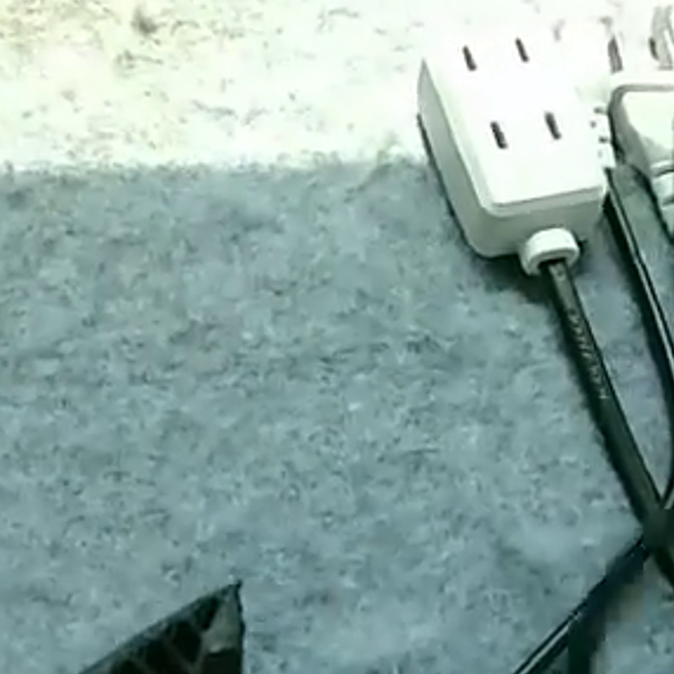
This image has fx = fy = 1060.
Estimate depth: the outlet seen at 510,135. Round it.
Depth: 22 cm.
